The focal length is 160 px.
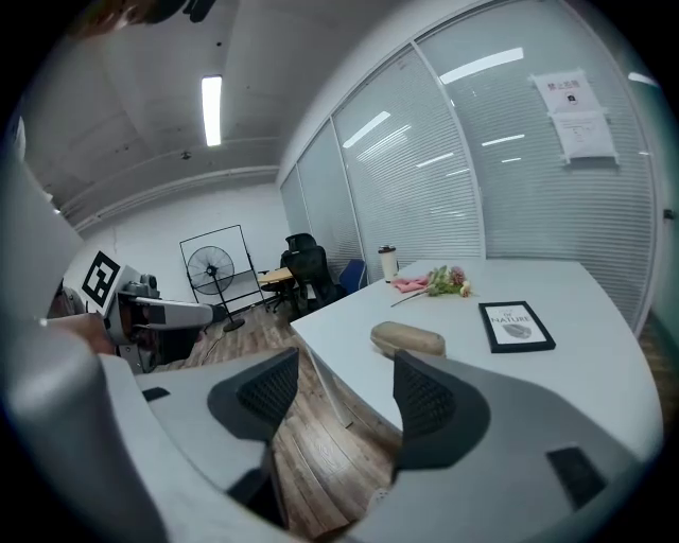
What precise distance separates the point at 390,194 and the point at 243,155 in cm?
322.6

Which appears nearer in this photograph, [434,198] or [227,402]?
[227,402]

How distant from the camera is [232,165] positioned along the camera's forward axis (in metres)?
2.426

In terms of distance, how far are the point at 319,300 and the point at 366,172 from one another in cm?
130.8

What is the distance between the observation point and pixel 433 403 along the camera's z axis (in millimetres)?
52

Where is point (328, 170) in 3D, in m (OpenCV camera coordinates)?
(-0.175, -1.202, 1.702)

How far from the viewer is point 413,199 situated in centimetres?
104.3

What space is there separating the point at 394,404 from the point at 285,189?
3527 mm

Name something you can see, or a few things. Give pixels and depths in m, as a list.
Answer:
- case [408,339]: 0.285 m

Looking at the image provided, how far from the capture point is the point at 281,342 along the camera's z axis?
68.50 inches

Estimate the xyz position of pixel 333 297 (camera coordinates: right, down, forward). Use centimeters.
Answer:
(-9.6, 26.8, 161.0)

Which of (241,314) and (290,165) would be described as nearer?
(290,165)

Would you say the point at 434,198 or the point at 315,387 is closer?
the point at 434,198

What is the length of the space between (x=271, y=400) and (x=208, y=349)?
8.808 ft

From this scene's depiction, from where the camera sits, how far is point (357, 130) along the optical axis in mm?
1191

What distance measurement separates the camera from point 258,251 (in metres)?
3.049

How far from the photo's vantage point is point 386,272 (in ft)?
2.597

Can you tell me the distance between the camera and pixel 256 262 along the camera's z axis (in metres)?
3.029
